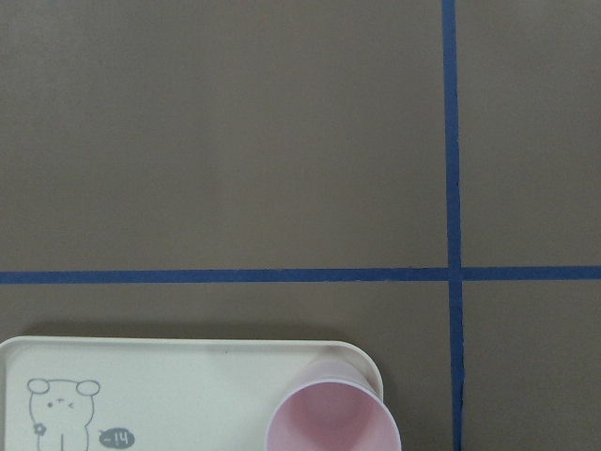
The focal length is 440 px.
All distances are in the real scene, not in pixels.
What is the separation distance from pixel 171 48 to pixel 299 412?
297mm

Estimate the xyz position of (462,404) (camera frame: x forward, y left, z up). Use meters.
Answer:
(0.322, -0.119, -0.130)

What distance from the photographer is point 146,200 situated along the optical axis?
345 mm

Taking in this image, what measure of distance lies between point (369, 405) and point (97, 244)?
24.1cm

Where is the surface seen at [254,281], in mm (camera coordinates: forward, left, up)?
(336, 36, -41)

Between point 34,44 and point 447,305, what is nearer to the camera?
point 447,305

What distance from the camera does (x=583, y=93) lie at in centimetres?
32.4

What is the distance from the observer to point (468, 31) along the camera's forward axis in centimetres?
33.2

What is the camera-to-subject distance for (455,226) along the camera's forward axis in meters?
0.328

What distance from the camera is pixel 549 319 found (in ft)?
1.051

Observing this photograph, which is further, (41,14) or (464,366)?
(41,14)

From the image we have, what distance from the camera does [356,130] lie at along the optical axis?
33.6 cm

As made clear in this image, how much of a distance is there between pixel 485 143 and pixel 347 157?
0.340 feet

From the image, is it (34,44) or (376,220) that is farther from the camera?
(34,44)

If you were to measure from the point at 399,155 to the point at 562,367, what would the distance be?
0.196 meters

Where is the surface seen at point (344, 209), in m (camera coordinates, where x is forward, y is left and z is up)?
(0.334, -0.033, 0.014)

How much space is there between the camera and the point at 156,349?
0.337m

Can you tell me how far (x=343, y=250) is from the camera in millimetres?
333

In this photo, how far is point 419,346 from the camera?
12.83 inches

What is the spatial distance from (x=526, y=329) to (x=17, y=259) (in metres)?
0.398

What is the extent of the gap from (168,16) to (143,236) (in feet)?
0.582
